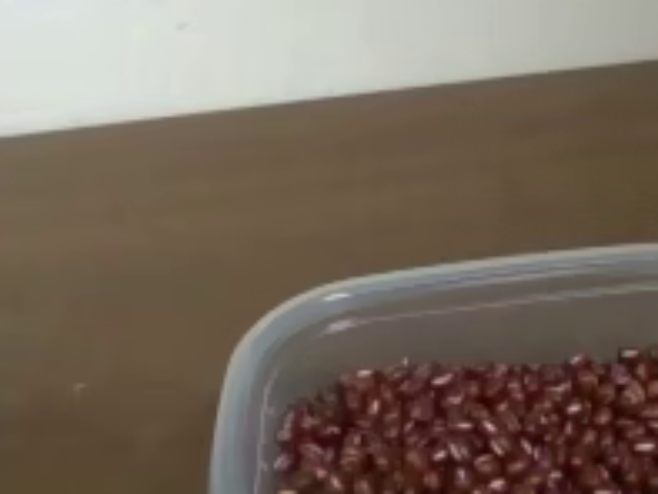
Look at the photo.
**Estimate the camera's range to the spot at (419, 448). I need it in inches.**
11.3

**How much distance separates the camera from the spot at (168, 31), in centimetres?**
60.6

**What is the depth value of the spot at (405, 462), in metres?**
0.283

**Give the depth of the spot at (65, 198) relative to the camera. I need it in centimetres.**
56.3

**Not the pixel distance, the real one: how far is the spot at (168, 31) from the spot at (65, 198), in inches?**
4.5

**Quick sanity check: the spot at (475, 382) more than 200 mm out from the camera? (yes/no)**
Yes.

